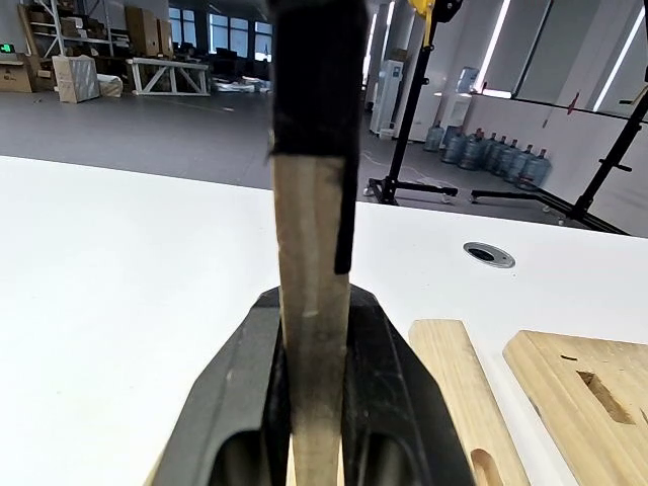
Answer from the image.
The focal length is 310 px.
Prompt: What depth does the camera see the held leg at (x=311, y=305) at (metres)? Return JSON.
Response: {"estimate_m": 0.058}

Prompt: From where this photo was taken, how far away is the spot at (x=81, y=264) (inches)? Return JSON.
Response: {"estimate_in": 10.3}

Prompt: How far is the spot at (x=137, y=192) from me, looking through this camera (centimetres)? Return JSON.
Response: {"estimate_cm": 39.2}

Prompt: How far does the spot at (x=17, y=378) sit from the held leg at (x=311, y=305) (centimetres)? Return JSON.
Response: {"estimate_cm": 21.4}

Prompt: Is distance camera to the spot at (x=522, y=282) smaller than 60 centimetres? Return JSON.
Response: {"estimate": true}

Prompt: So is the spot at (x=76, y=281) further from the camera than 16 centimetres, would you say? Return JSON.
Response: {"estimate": true}

